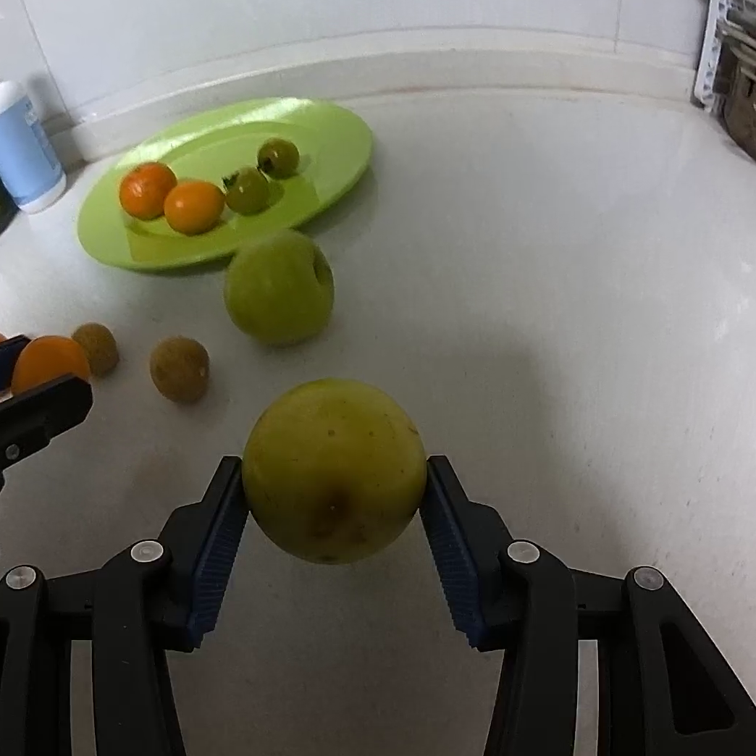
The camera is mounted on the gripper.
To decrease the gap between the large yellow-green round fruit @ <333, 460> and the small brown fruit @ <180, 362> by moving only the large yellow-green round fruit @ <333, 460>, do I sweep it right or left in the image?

left

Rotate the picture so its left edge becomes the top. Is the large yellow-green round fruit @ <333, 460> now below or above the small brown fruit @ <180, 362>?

below

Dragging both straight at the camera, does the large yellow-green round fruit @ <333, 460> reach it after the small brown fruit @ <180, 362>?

no

